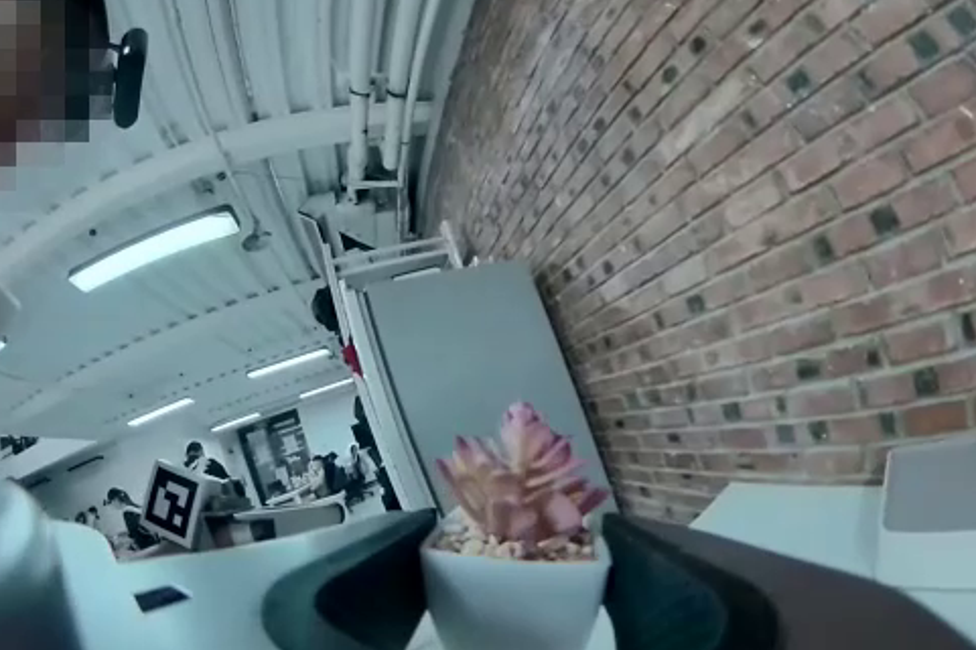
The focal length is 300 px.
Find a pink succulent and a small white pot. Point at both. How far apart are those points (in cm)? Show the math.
Pink succulent: at (524, 490), depth ~ 8.3 cm
Small white pot: at (510, 620), depth ~ 7.4 cm
Gap in the image plane ~ 3.9 cm
Depth gap = 8.3 - 7.4 = 0.9 cm
Distance = sqrt(gap in the image plane**2 + depth gap**2) = sqrt(3.9**2 + 0.9**2) = 4.0 cm
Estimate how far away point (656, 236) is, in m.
0.602
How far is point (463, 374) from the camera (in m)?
0.794
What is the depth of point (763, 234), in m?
0.412
